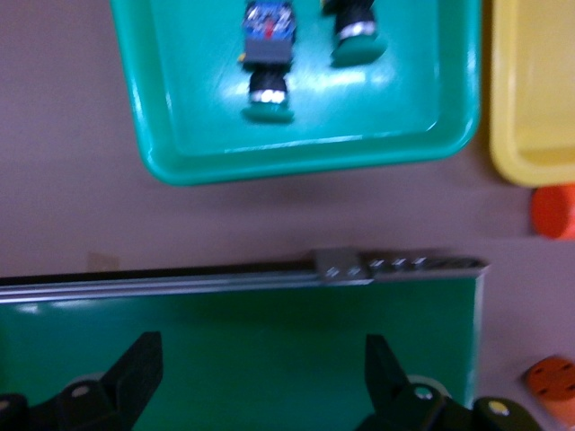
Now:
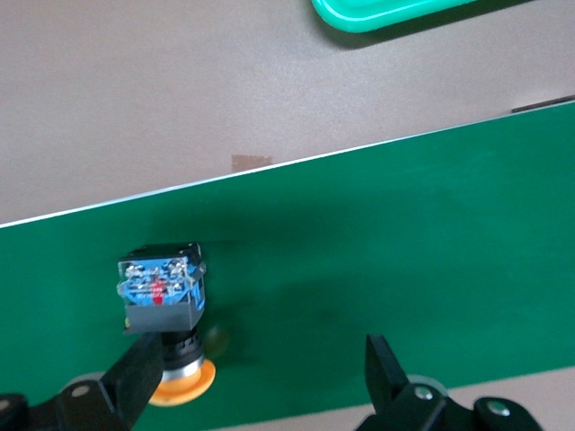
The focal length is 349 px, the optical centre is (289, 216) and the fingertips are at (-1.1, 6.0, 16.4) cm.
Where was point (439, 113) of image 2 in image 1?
[260, 246]
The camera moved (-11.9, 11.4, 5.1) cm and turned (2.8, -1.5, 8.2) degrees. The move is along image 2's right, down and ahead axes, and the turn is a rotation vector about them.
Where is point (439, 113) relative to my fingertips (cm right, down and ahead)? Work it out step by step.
Same point in image 1: (260, 246)
Lens distortion: small
Corrected for the turn = (260, 246) rotated by (-2.8, 1.5, -8.2) degrees = (275, 266)
Disparity in x = 275 - 439 = -164 px
Pixels from centre = 275 - 289 = -14 px
Depth = (focal length * move right - pixels from centre * move ahead) / disparity = (349 * (-11.9) - (-14) * 5.1) / (-164) = (-4153.1 - (-71.4)) / (-164) = -4081.7 / (-164) = 24.9 cm
Right of the camera ~ 10.8 cm
Down from the camera ~ -7.5 cm
From the fingertips = (right, down, depth) - fingertips = (10.8, -7.5, 24.9) - (-1.1, 6.0, 16.4) = (11.9, -13.5, 8.5) cm
Between the fingers? no
